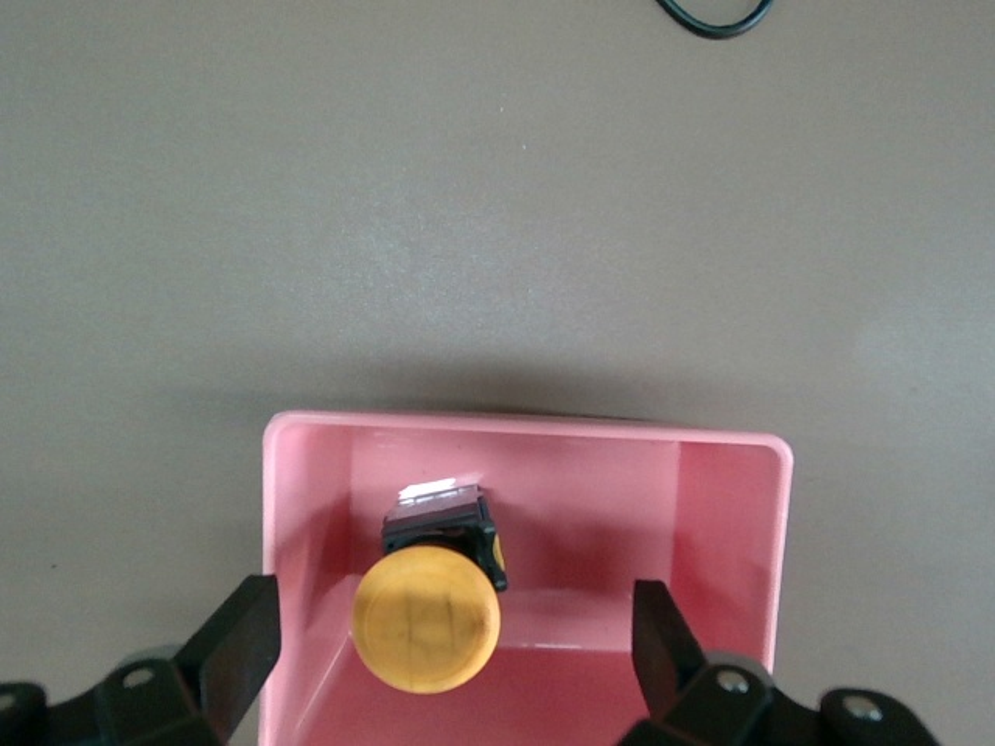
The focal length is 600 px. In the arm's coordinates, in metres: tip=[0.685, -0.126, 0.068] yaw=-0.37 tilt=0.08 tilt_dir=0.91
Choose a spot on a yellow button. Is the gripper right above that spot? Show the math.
Yellow button: pixel (425, 616)
Going straight down, the gripper lands at: (461, 594)
Gap right in the picture ~ -0.008 m
Gap up in the picture ~ -0.001 m
Picture right, in the arm's axes = (cos(yaw), sin(yaw)) = (cos(-0.37), sin(-0.37)) = (0.932, -0.362)
Picture up, in the arm's axes = (-sin(yaw), cos(yaw)) = (0.362, 0.932)
Move = gap right * picture right + gap up * picture up = -0.008 * (0.932, -0.362) + (-0.001) * (0.362, 0.932) = (-0.008, 0.002) m
Goal = tip + move = (0.685, -0.126) + (-0.008, 0.002) = (0.677, -0.124) m
Length of the move = sqrt((-0.008)**2 + 0.002**2) = 0.008 m
Lined up (within 0.02 m)? 0.008 < 0.02, so yes
